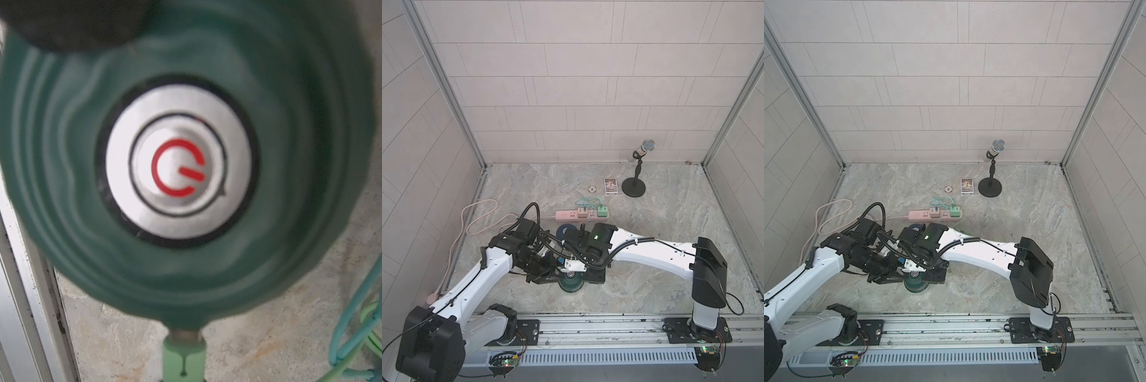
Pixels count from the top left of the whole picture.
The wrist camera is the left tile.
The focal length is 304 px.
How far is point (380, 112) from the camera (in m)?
0.15
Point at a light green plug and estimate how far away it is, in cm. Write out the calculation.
Position in the image: (182, 361)
Endpoints: (162, 369), (204, 371)
Size in pixels = √((204 - 162)² + (371 - 369)²) = 42 px
Physical size ≈ 1.1 cm
Distance from the camera = focal length × physical size / size in pixels = 304 × 1.1 / 42 = 8.0 cm
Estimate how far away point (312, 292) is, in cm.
19.4
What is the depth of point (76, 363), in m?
0.23
